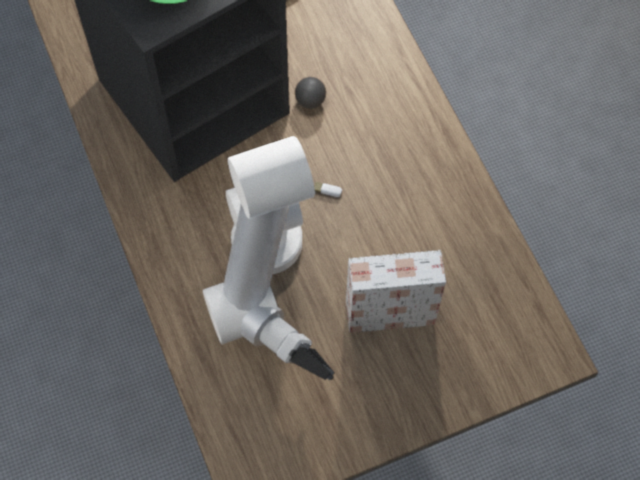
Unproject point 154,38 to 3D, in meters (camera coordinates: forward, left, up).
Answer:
(1.914, 0.279, 0.340)

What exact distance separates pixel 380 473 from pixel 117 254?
3.085ft

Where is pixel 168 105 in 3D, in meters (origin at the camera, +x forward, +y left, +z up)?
(2.205, 0.294, 0.261)

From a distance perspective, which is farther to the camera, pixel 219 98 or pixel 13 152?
pixel 13 152

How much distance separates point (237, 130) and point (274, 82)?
129mm

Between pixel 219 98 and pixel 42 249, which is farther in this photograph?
pixel 42 249

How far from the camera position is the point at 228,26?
6.908 feet

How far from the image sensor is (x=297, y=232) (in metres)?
2.23

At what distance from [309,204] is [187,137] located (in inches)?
11.53

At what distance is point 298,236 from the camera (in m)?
2.23

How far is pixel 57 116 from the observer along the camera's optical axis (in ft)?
10.94

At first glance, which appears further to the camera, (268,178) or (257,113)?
(257,113)

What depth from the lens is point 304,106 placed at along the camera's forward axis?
2.37 m

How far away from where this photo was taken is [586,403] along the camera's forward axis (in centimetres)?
296.9

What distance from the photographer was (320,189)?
2.30 metres

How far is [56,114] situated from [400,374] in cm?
163.2

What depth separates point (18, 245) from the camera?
10.349ft
